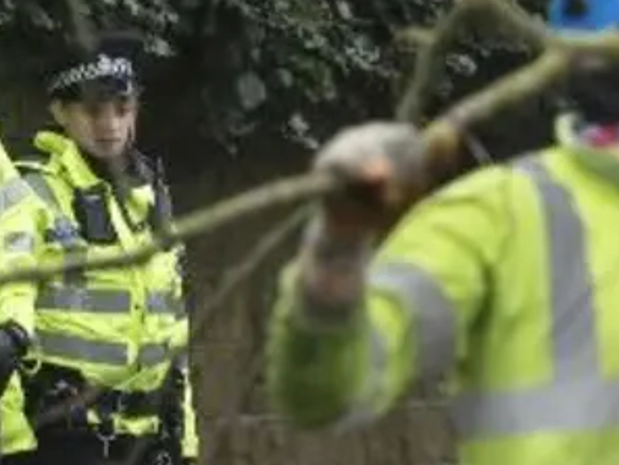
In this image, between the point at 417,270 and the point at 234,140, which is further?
the point at 234,140

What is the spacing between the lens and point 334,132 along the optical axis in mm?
18516

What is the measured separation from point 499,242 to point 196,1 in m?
8.99

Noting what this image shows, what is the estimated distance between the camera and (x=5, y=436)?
15262mm

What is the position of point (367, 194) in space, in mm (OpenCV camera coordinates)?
(62, -40, 7332)

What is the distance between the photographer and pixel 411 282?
788 cm

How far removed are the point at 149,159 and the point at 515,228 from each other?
8.38m

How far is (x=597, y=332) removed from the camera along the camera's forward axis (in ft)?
26.2

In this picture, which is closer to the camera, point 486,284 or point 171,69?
point 486,284

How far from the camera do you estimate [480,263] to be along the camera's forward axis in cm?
800

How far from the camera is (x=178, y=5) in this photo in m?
16.9

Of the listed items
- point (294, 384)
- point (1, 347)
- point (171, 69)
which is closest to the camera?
point (294, 384)

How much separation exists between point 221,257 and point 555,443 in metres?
10.1

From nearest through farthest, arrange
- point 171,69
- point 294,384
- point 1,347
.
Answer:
point 294,384 → point 1,347 → point 171,69

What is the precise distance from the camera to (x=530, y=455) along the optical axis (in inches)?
313

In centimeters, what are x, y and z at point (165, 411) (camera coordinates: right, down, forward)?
(-32, 40, 1560)

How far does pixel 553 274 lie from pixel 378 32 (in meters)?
10.3

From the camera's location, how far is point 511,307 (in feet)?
26.3

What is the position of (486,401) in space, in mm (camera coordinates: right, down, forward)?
(206, 196, 8068)

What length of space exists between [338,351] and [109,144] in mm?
7849

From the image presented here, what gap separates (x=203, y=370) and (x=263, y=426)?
16.5 inches

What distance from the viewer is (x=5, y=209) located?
1478cm
